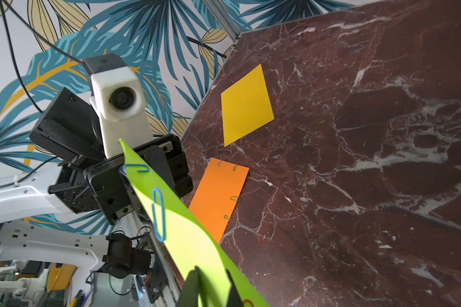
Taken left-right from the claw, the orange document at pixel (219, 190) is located 0.026 metres right.
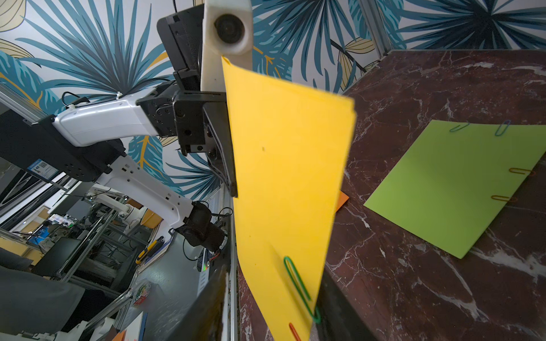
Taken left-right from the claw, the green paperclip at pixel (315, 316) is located 0.019 metres right.
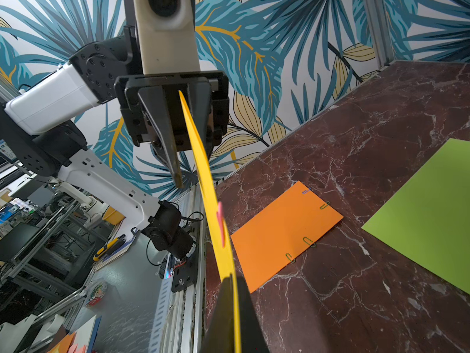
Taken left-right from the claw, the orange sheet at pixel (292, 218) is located 0.125 metres right.
